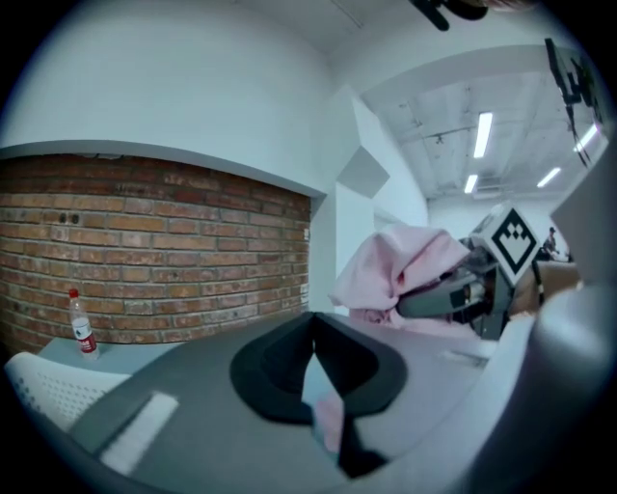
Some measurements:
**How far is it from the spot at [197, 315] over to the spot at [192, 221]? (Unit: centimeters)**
35.7 centimeters

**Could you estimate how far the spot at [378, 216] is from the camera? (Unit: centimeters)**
140.9 centimeters

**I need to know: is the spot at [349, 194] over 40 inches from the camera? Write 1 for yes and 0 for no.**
0

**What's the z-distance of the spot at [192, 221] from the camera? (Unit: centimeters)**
45.0 centimeters

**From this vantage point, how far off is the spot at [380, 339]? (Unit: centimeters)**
6.5 centimeters

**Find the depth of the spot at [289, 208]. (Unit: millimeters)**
746 millimeters

